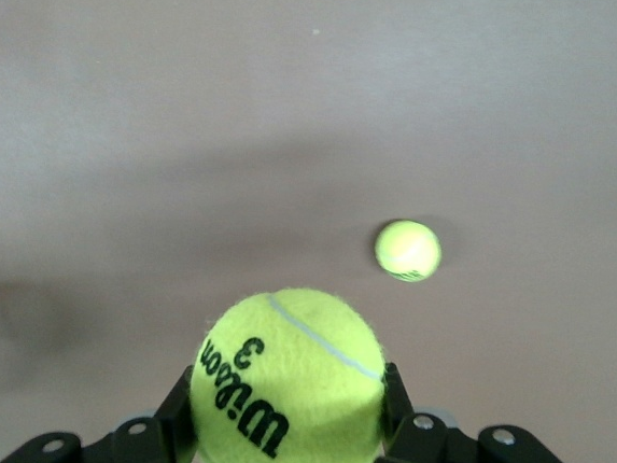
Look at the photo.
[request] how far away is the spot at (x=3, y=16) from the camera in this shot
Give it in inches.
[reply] 18.3 in.
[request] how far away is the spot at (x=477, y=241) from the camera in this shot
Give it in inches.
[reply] 19.5 in.
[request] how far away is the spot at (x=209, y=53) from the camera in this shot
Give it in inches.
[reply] 18.0 in.
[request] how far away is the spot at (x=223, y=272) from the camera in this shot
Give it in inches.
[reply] 21.1 in.
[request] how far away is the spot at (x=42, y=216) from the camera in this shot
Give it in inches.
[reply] 21.0 in.
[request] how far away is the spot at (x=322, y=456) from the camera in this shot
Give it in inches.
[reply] 4.5 in.
